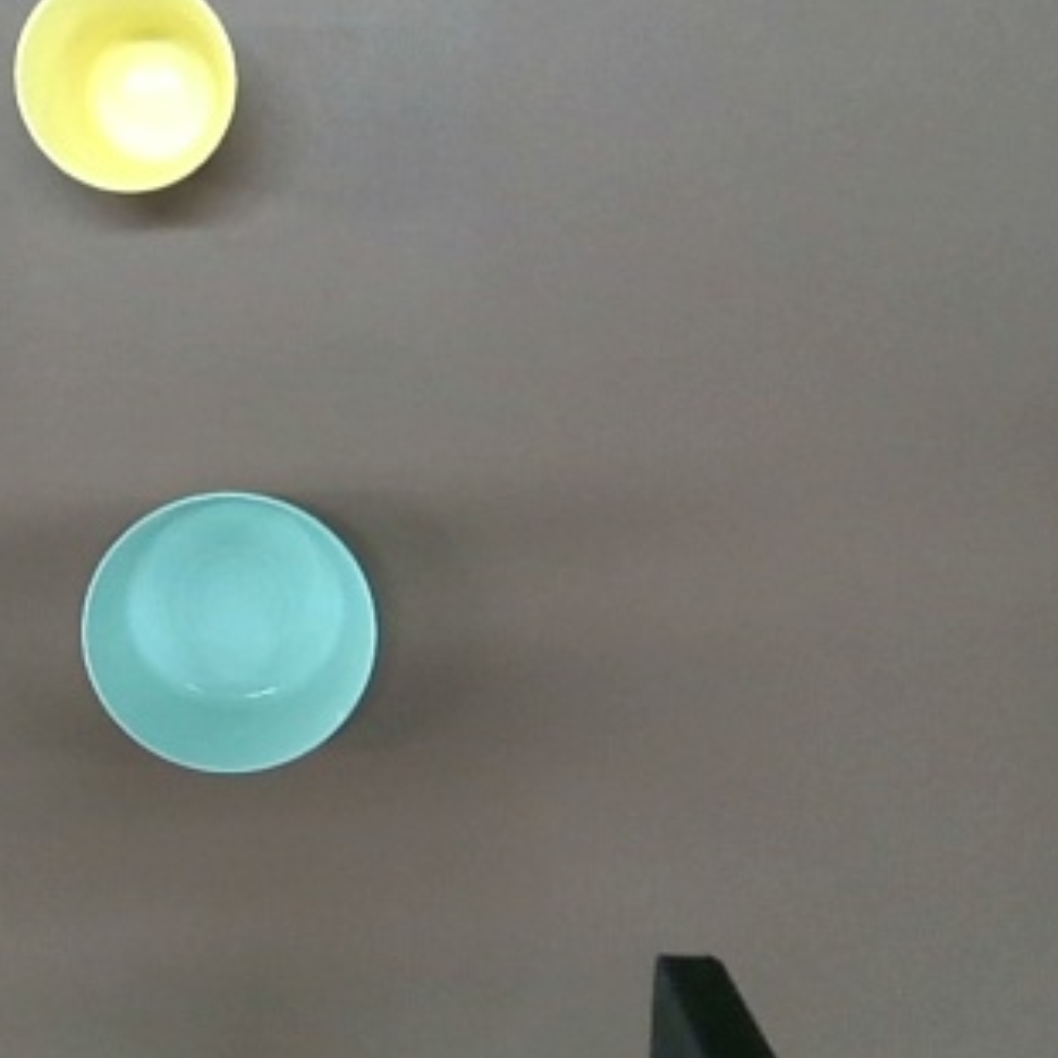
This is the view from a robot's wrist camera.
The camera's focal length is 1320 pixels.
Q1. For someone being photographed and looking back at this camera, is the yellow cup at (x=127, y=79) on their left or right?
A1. right

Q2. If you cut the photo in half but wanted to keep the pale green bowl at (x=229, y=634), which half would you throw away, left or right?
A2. right

